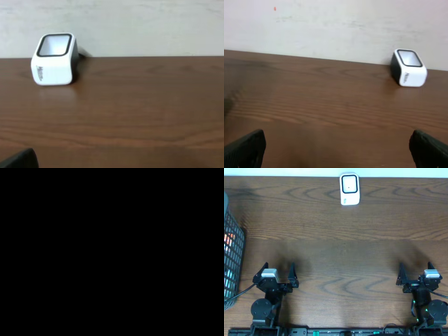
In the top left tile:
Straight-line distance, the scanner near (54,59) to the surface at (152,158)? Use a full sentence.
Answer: The distance of the scanner near (54,59) from the surface at (152,158) is about 0.30 meters.
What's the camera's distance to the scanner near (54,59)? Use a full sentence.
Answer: As far as I can tell, the scanner near (54,59) is 0.48 meters from the camera.
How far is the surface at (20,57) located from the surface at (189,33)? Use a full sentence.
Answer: From the surface at (20,57) to the surface at (189,33) it is 0.50 meters.
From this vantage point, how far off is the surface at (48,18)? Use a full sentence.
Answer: The camera is separated from the surface at (48,18) by 0.59 meters.
